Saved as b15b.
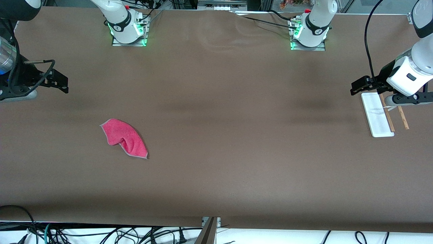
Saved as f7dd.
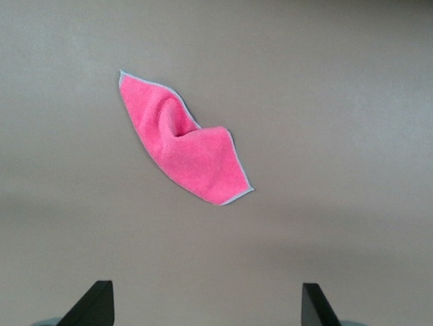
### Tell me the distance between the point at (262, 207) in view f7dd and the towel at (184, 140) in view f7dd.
18.2 centimetres.

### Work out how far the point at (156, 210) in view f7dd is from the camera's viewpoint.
57.4 centimetres.

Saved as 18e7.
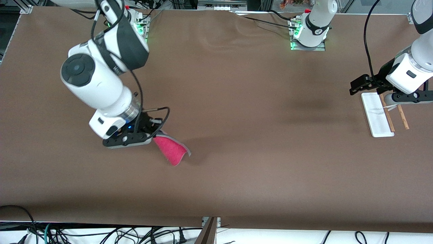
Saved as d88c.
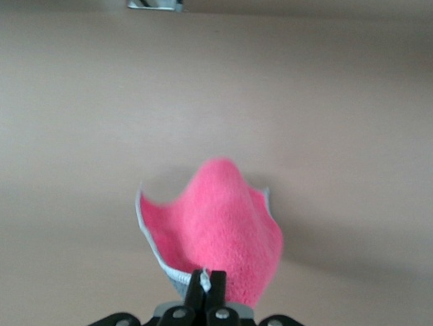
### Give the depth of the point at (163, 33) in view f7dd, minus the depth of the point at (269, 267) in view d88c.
35.6 centimetres.

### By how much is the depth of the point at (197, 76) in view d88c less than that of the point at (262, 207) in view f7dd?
8.5 centimetres.

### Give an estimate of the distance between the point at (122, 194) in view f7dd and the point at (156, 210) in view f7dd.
6.6 centimetres.

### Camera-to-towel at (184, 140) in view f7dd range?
54.0 centimetres.

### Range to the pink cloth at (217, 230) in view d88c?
19.9 centimetres.

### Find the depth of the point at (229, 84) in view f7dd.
54.9 centimetres.

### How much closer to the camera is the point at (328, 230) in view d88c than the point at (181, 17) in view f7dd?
8.7 centimetres.

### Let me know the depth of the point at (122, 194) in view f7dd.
57.0 centimetres.

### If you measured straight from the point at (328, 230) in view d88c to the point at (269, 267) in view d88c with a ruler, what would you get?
29.8 centimetres.

